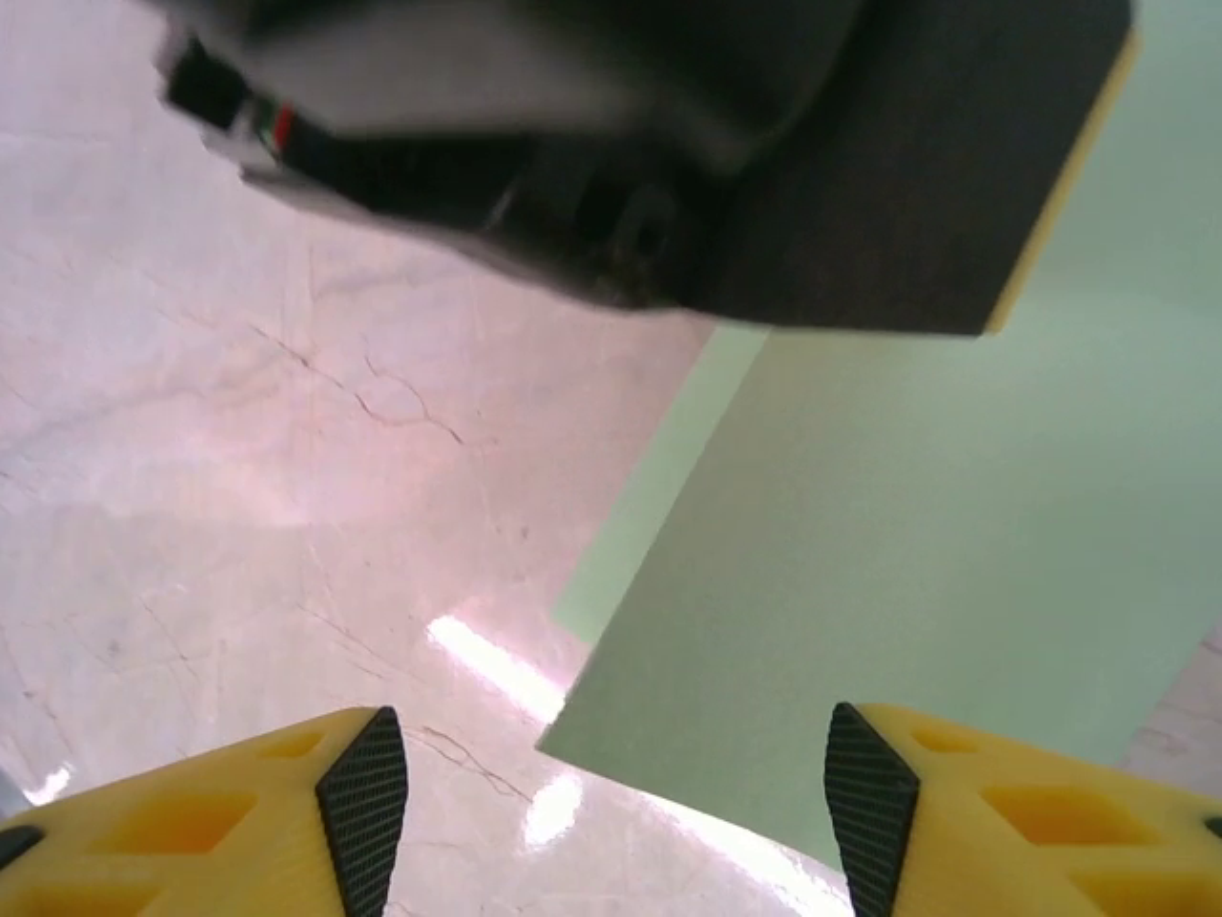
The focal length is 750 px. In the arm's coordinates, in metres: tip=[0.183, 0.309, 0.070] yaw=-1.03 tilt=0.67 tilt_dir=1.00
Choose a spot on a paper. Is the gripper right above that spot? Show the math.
Paper: pixel (898, 574)
Spot straight below the gripper: (716, 674)
Offset right in the image ≈ 0.035 m
Offset up in the image ≈ 0.020 m
Image right, in the arm's axes = (cos(yaw), sin(yaw)) = (cos(-1.03), sin(-1.03)) = (0.515, -0.857)
Image up, in the arm's axes = (-sin(yaw), cos(yaw)) = (0.857, 0.515)
Move = offset right × image right + offset up × image up = 0.035 × (0.515, -0.857) + 0.020 × (0.857, 0.515) = (0.035, -0.020) m
Goal = tip + move = (0.183, 0.309) + (0.035, -0.020) = (0.218, 0.289) m
Distance to move = √(0.035² + (-0.020)²) = 0.040 m
Lined up (within 0.02 m)? 0.040 ≥ 0.02, so no
